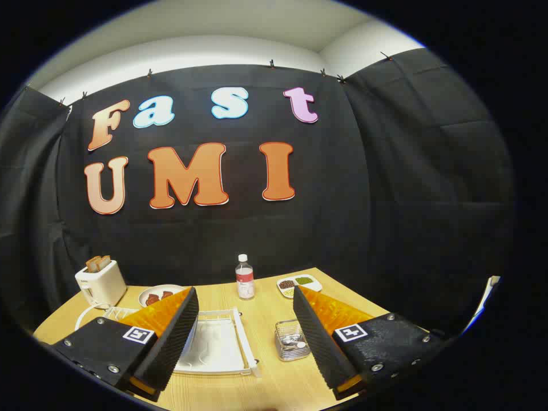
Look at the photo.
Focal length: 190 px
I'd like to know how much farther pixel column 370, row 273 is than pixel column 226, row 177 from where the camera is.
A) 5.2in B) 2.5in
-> A
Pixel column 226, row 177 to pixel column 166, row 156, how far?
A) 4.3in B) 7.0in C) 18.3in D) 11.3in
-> D
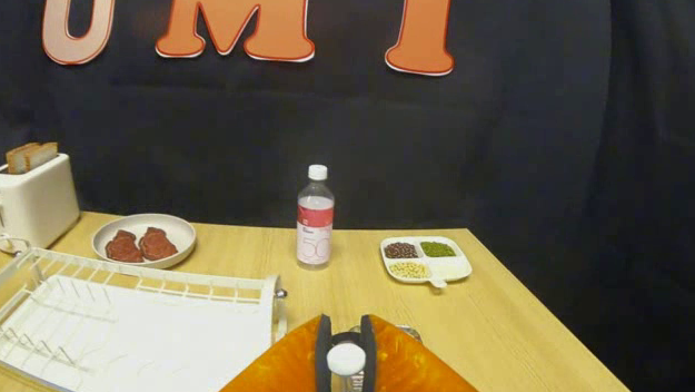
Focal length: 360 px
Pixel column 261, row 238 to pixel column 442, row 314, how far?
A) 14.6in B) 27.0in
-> A
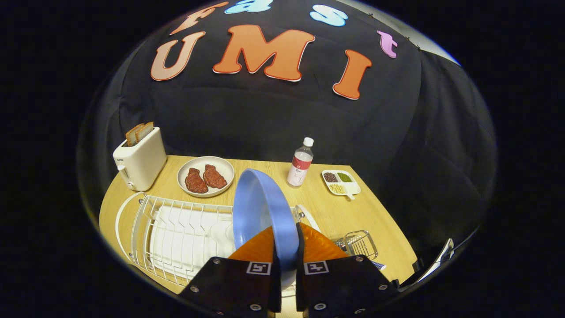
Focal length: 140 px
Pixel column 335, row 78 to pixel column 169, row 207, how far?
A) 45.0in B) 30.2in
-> B
